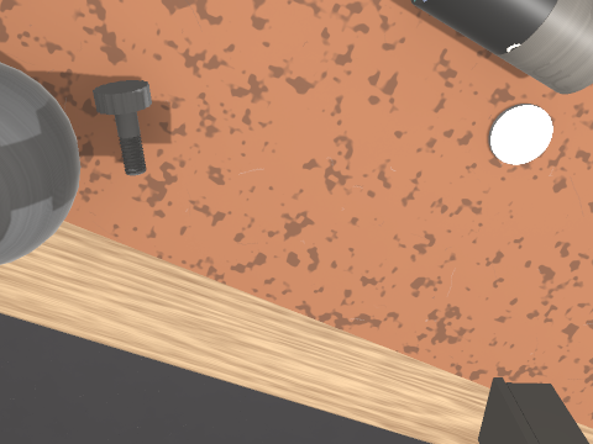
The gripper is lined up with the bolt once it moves 3.8 cm to the left and 1.5 cm up.
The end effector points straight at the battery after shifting 9.3 cm to the right and 4.1 cm up.
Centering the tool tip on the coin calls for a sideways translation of 10.5 cm to the right.
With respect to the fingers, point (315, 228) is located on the right.
